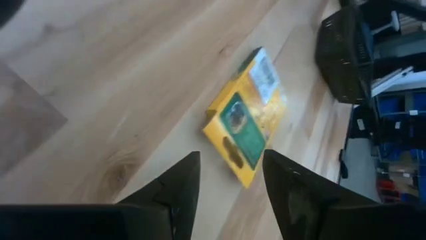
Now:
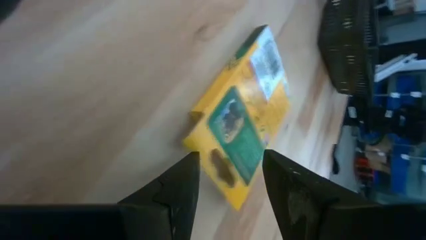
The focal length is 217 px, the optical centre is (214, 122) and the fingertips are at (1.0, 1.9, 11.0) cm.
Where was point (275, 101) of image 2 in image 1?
[272, 104]
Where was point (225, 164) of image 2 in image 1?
[235, 149]
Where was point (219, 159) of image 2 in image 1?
[229, 144]
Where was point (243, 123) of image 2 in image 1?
[247, 119]
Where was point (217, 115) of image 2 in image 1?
[226, 112]
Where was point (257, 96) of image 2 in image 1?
[256, 100]
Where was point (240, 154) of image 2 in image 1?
[245, 143]
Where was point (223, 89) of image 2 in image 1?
[230, 93]
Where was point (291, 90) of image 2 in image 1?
[288, 97]
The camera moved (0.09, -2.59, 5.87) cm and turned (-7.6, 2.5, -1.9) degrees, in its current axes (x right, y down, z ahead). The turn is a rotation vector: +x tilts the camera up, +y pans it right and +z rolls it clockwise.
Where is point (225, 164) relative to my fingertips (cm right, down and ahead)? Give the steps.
In image 1: (235, 149)
Lens distortion: small
Without the rotation = (235, 149) rotated by (7.6, -2.5, 1.9) degrees = (225, 121)
Parallax in y = 121 − 164 = -43 px
Pixels from centre = 121 − 122 = -1 px
Depth = (focal length × move down − pixels from centre × move ahead) / parallax = (217 × (-2.59) − (-1) × 5.87) / (-43) = (-562.03 − (-5.87)) / (-43) = -556.16 / (-43) = 12.9 cm
Right of the camera = (x − centre x) × depth / focal length = (225 − 214) × 12.9 / 217 = 0.7 cm
Down from the camera = (y − centre y) × depth / focal length = (164 − 122) × 12.9 / 217 = 2.5 cm
Offset = (right, down, depth) − fingertips = (0.7, 2.5, 12.9) − (1.0, 1.9, 11.0) = (-0.3, 0.6, 1.9) cm
Between the fingers? no
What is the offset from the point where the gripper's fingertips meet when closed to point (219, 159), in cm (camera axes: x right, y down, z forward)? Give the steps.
In image 1: (229, 144)
Lens distortion: small
Without the rotation = (229, 144) rotated by (7.6, -2.5, 1.9) degrees = (219, 115)
Parallax in y = 115 − 159 = -44 px
Pixels from centre = 115 − 122 = -7 px
Depth = (focal length × move down − pixels from centre × move ahead) / parallax = (217 × (-2.59) − (-7) × 5.87) / (-44) = (-562.03 − (-41.09)) / (-44) = -520.94 / (-44) = 11.8 cm
Right of the camera = (x − centre x) × depth / focal length = (219 − 214) × 11.8 / 217 = 0.3 cm
Down from the camera = (y − centre y) × depth / focal length = (159 − 122) × 11.8 / 217 = 2.0 cm
Offset = (right, down, depth) − fingertips = (0.3, 2.0, 11.8) − (1.0, 1.9, 11.0) = (-0.7, 0.1, 0.8) cm
Between the fingers? maybe
